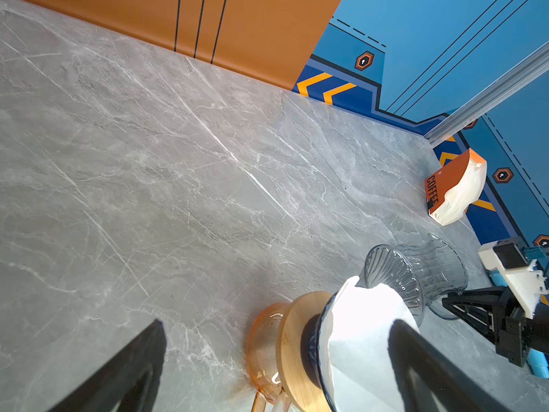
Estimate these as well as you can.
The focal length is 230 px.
[INFO] d(the spot at pixel (x=525, y=161), the spot at pixel (x=502, y=341)) (m): 0.582
[INFO] far object the spot at pixel (x=330, y=375) vs the spot at pixel (x=117, y=133): spot at pixel (x=117, y=133)
[INFO] the spot at pixel (x=525, y=161) camera distance (m): 0.627
